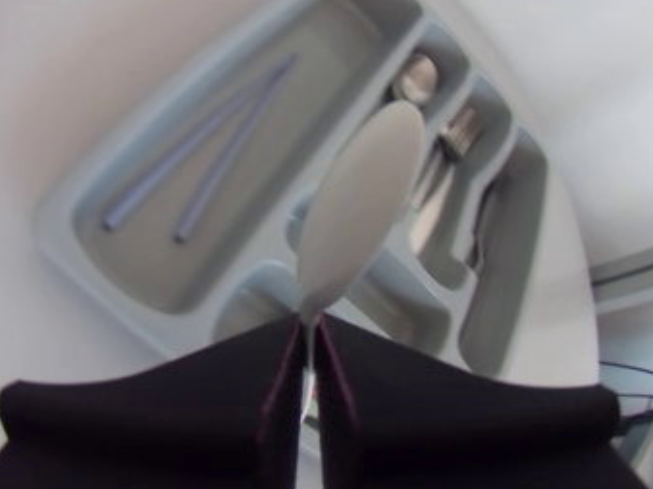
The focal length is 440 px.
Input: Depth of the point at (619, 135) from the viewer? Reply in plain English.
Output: About 590 mm from the camera.
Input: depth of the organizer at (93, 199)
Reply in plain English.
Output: Depth: 186 mm.
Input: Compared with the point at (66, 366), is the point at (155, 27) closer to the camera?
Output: No.
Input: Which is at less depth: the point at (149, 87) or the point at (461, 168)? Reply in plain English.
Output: The point at (149, 87), by the look of it.
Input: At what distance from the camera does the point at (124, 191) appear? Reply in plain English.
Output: It's 212 mm away.
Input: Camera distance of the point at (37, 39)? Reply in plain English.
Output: It's roughly 198 mm from the lens.
